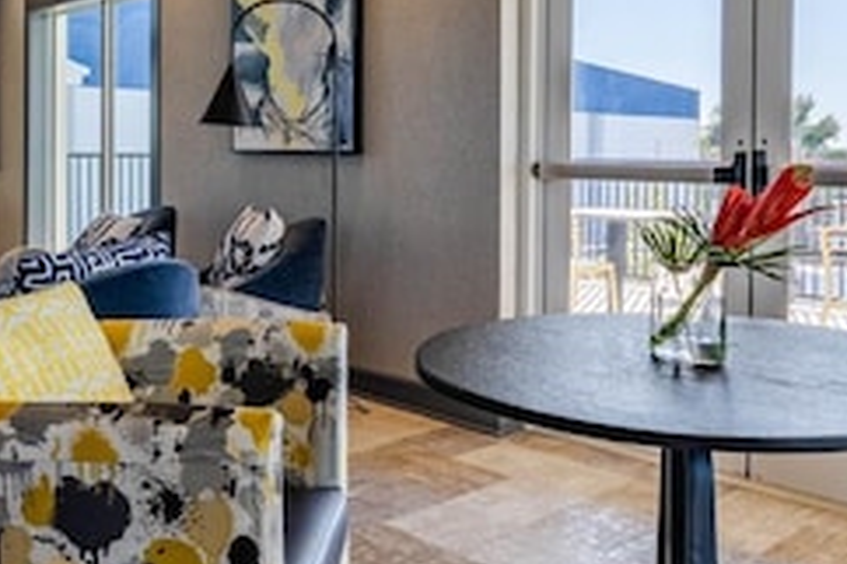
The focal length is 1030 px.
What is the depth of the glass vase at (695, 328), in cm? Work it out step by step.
Opposite edges: (687, 272), (687, 369)
Real size ≈ 17.2 cm
Size in the image = 369 − 272 = 97 px
Depth = focal length × real size / size in the image = 1030 × 17.2 / 97 = 182.6 cm
